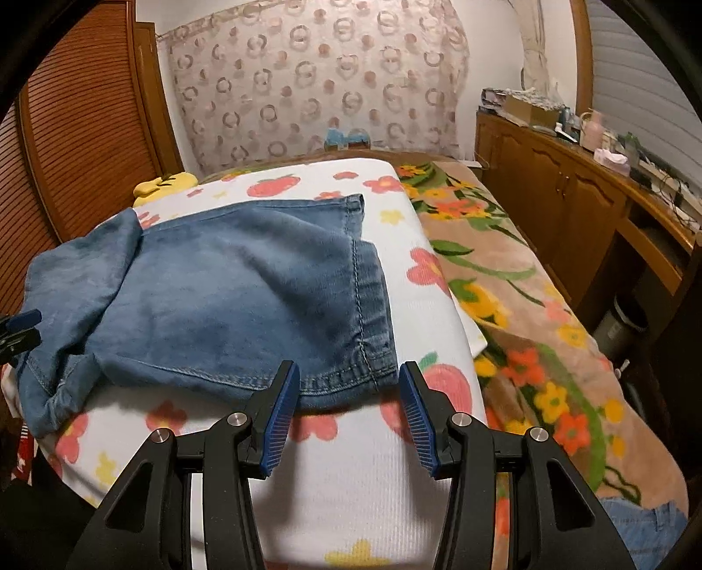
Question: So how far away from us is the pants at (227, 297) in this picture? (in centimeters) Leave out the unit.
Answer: 15.8

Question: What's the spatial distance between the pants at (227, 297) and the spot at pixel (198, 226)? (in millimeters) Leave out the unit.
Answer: 121

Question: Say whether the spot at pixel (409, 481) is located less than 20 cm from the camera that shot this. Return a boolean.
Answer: true

